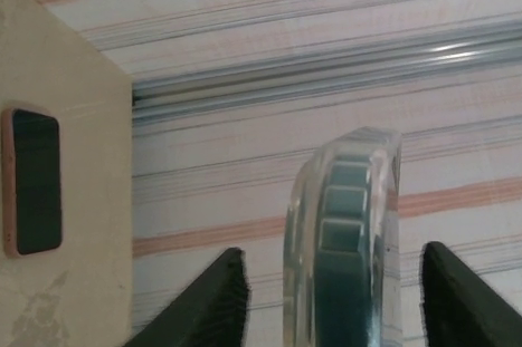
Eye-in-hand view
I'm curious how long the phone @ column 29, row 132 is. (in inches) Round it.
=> 6 in
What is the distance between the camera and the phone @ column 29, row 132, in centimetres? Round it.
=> 45 cm
